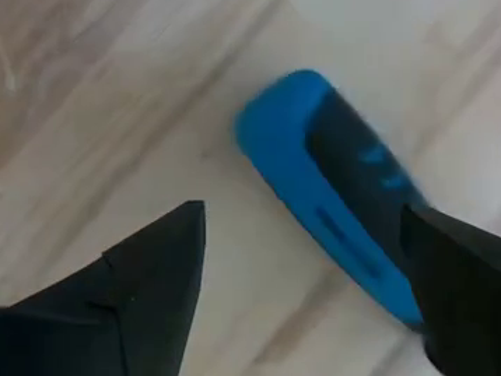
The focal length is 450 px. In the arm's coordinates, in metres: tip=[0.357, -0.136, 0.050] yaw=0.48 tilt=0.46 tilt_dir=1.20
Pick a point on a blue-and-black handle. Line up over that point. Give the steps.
Blue-and-black handle: at (332, 189)
Where the gripper would land: (247, 195)
Offset right in the image: about 0.011 m
Offset up in the image: about 0.007 m
Image right, in the arm's axes = (cos(yaw), sin(yaw)) = (cos(0.48), sin(0.48)) = (0.887, 0.462)
Image up, in the arm's axes = (-sin(yaw), cos(yaw)) = (-0.462, 0.887)
Move = offset right * image right + offset up * image up = 0.011 * (0.887, 0.462) + 0.007 * (-0.462, 0.887) = (0.007, 0.011) m
Target = tip + move = (0.357, -0.136) + (0.007, 0.011) = (0.364, -0.125) m
Distance to move = sqrt(0.007^2 + 0.011^2) = 0.013 m
Already lined up (within 0.02 m)? 0.013 < 0.02, so yes
